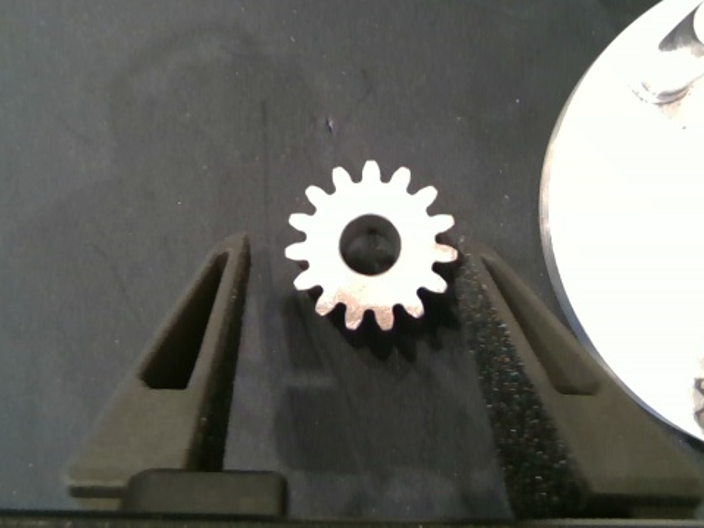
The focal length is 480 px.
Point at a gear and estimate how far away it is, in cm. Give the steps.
Pixel: (371, 203)
Opposite edges: (318, 298), (429, 187)
Apparent span = sqrt((429 - 318)^2 + (298 - 187)^2) = 157 px
Physical span ≈ 3.8 cm
Distance from the camera = focal length * physical span / apparent span = 480 * 3.8 / 157 = 11.6 cm
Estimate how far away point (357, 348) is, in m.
0.139
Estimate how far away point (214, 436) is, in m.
0.078
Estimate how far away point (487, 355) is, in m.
0.098
